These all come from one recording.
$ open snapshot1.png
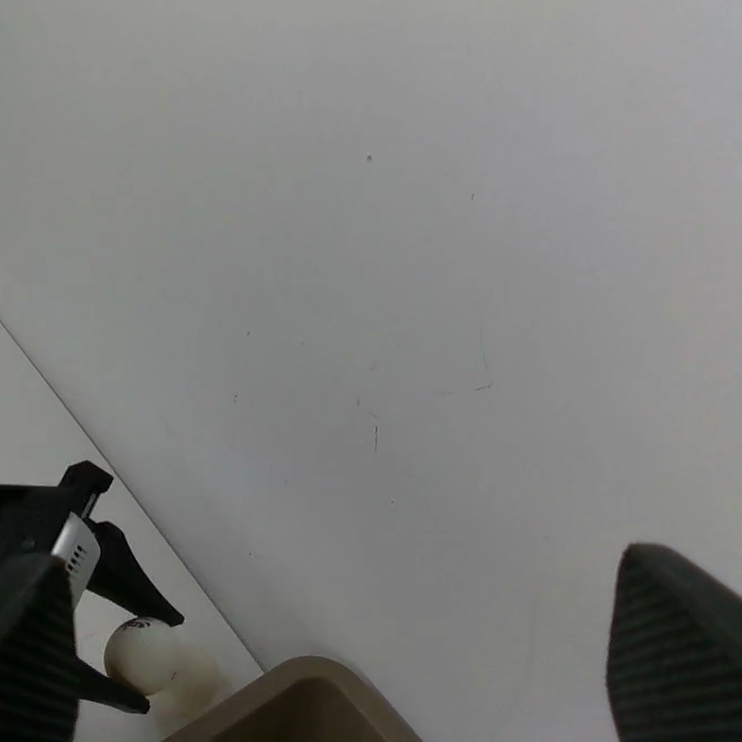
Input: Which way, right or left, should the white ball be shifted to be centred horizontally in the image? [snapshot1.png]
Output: right
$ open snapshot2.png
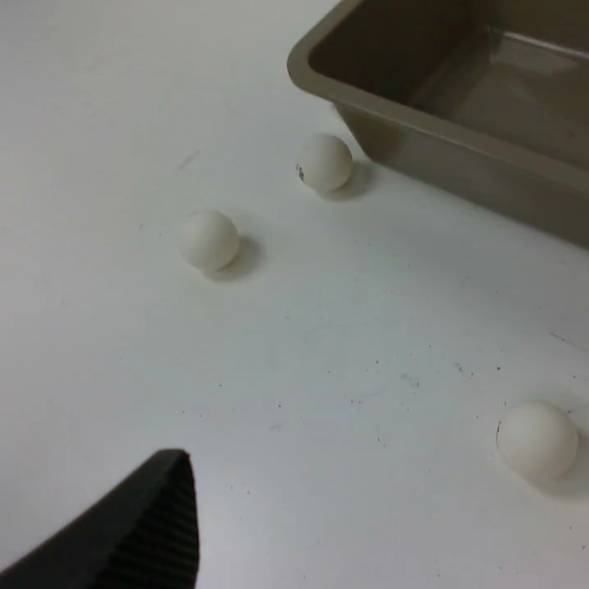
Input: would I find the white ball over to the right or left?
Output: right
